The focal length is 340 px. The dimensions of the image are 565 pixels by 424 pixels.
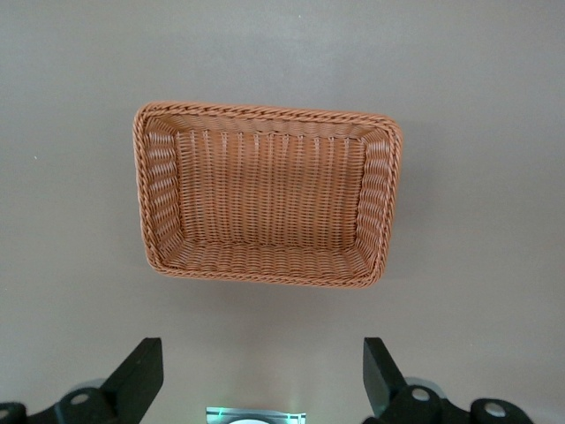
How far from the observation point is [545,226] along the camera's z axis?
52.7cm

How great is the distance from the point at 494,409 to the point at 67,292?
2.164 feet

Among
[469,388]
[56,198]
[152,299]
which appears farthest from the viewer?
[469,388]

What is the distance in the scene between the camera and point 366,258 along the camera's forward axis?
51.0cm

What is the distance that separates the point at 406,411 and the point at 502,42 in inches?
20.45

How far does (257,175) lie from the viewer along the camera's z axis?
0.507 meters

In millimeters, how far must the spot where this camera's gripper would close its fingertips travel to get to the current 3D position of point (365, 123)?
335

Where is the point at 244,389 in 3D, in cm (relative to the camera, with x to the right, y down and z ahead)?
(-7.8, 32.8, 64.2)

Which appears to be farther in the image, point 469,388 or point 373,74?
point 469,388

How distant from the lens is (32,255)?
56.4 cm

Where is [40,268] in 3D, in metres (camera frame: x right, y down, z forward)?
(-0.413, 0.090, 0.572)

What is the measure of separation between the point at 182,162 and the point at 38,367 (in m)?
0.500

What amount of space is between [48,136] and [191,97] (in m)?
0.223

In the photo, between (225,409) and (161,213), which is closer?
(161,213)

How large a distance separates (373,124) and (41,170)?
49.3 cm

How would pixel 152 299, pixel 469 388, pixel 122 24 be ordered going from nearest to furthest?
pixel 122 24 → pixel 152 299 → pixel 469 388

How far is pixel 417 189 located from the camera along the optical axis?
1.686 ft

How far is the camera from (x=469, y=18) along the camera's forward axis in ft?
1.448

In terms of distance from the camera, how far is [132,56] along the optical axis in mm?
465

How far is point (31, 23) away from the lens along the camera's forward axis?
17.93 inches

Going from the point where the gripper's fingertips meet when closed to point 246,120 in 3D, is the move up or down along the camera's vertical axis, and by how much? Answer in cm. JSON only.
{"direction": "up", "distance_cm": 18.7}

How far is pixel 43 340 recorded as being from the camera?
618mm

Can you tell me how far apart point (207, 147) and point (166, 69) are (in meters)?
0.119

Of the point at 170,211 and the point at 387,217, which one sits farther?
the point at 170,211

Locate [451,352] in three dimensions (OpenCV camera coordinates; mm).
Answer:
(296, 242, 604)

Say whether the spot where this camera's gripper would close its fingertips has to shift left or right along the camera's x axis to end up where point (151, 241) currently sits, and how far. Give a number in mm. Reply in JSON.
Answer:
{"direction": "left", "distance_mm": 180}

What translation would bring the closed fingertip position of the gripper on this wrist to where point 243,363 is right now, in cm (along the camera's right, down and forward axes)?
(-6.7, 20.7, 45.8)
